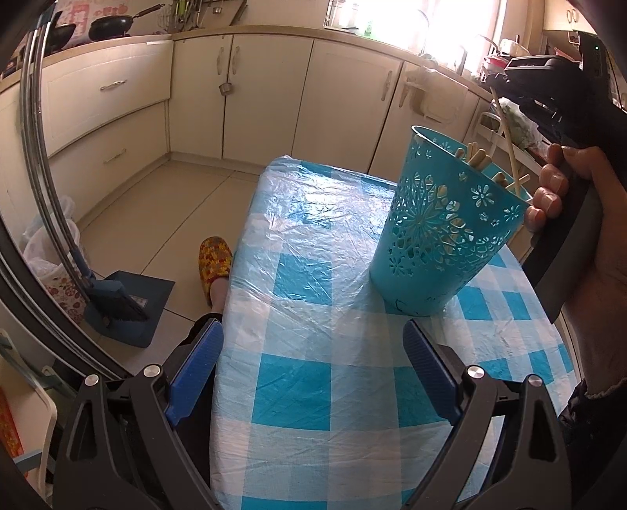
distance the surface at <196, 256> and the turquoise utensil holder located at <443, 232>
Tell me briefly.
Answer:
Around 30.7 inches.
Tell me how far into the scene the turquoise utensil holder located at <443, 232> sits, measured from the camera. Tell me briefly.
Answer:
About 6.2 inches.
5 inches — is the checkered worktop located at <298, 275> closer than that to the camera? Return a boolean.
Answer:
false
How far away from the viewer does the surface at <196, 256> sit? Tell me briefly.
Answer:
Somewhere near 30.0 inches.
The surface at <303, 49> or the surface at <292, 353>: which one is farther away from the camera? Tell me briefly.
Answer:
The more distant is the surface at <303, 49>.
